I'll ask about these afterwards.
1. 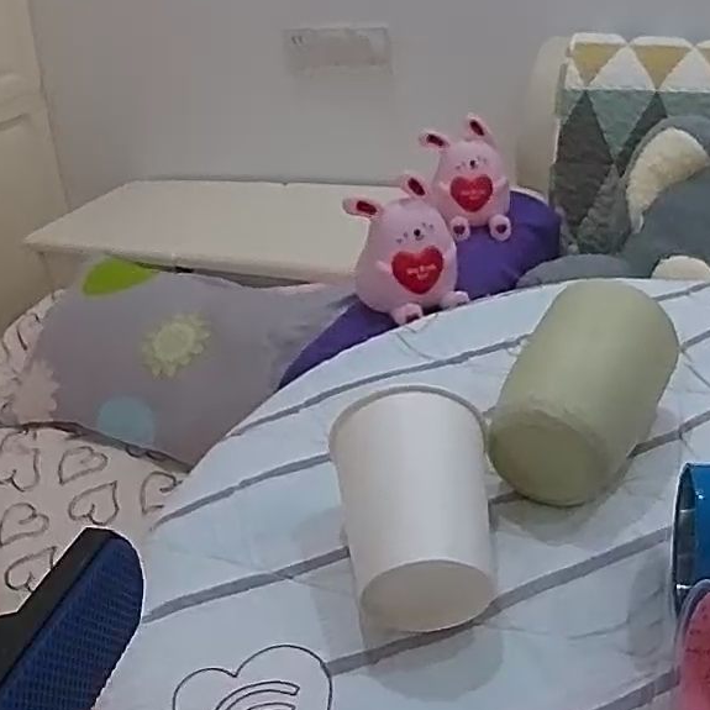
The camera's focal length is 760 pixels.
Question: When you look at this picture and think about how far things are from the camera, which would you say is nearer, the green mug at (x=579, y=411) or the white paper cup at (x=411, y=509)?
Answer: The white paper cup

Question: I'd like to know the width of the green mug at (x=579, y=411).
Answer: 7.5 centimetres

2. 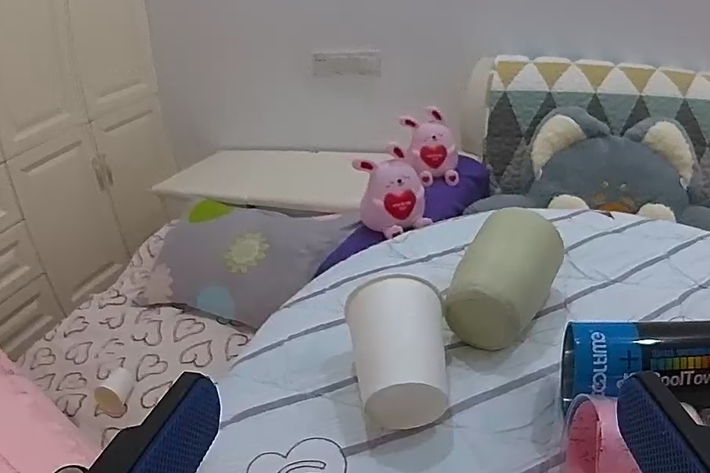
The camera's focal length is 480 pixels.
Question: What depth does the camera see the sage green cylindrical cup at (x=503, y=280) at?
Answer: 34.3 centimetres

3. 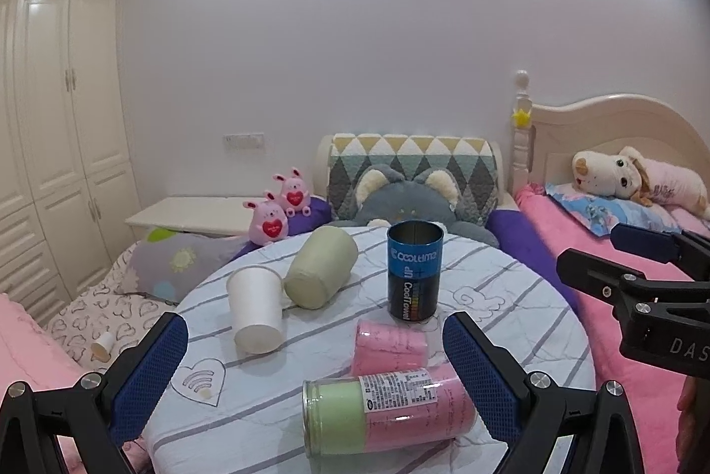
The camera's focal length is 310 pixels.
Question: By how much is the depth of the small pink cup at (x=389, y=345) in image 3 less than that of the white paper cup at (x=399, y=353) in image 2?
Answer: 3.8 centimetres

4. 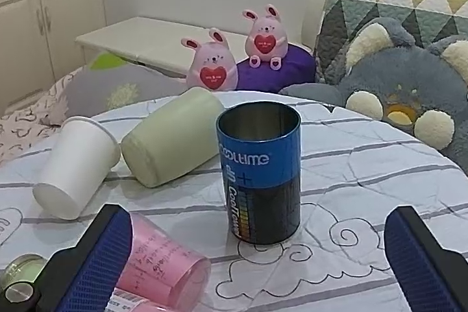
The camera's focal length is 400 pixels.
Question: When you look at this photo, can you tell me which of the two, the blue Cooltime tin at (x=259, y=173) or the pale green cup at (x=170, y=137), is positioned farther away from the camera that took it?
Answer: The pale green cup

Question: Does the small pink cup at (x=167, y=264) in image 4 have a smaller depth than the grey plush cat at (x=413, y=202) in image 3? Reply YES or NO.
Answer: YES

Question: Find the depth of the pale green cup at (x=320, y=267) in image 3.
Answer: 38.3 centimetres

